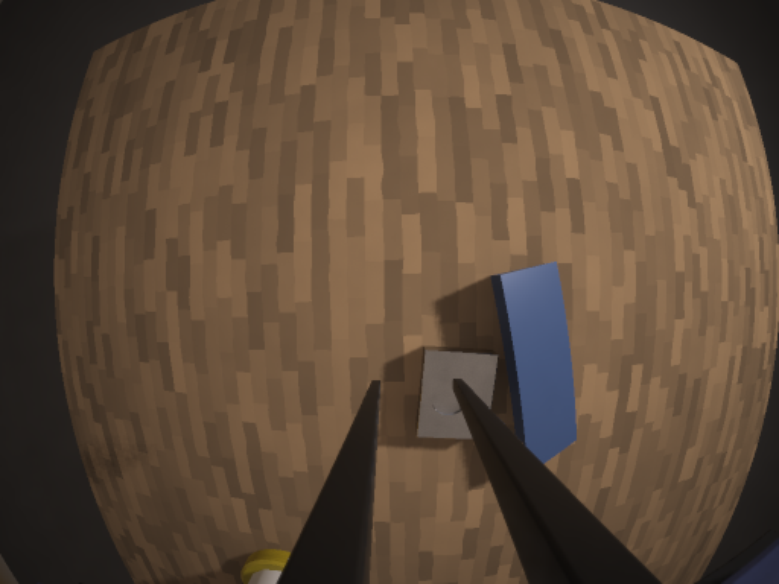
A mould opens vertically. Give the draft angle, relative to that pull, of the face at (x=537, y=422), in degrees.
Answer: 65 degrees
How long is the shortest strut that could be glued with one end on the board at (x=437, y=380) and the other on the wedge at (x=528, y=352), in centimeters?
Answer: 0.9 centimeters
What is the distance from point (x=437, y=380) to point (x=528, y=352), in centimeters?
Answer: 6.8 centimeters
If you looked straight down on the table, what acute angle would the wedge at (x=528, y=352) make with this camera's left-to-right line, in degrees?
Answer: 78 degrees
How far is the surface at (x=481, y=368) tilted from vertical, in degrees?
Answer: 90 degrees
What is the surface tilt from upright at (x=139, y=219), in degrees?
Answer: 90 degrees
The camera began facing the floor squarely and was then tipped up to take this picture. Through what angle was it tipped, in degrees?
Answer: 2 degrees
